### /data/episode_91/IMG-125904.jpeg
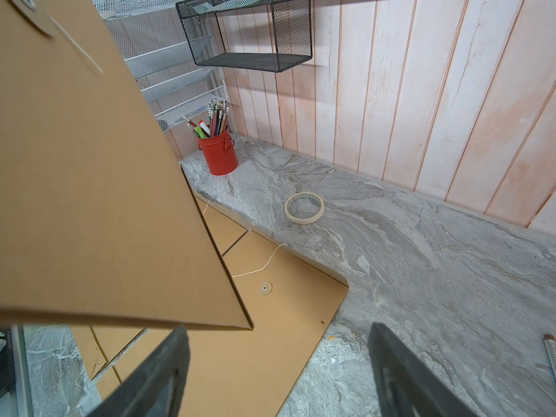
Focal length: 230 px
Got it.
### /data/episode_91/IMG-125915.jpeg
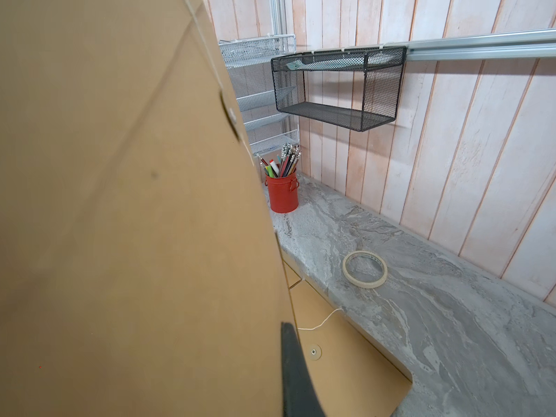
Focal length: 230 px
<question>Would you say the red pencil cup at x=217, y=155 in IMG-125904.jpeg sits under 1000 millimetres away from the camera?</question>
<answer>yes</answer>
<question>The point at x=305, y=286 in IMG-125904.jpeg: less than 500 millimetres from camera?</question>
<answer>yes</answer>
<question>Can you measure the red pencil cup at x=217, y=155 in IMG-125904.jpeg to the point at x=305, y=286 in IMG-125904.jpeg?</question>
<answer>437 millimetres</answer>
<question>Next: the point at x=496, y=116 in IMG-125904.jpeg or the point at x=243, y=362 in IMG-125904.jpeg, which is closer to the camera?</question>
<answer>the point at x=243, y=362 in IMG-125904.jpeg</answer>
